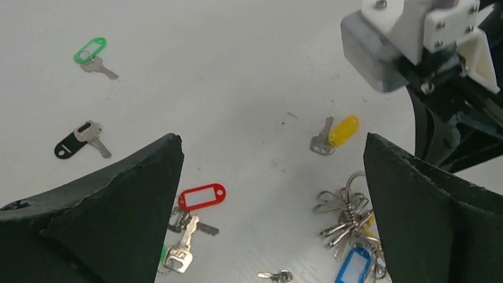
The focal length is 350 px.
The lateral offset of the red-tagged key from the gripper fingertips is 2.7 inches left.
Along the gripper's pointing direction, the blue oblong plastic tag seen at 356,266 lies ahead of the fingertips by 0.4 inches.
From the look of it, the yellow tag seen at 343,130 is 16.1 inches from the camera.
Relative to my fingers, the yellow tag seen at 343,130 is on my right.
The lateral correction needed for the blue oblong plastic tag seen at 356,266 is to the right.
The range from the camera to the red-tagged key is 14.2 inches.
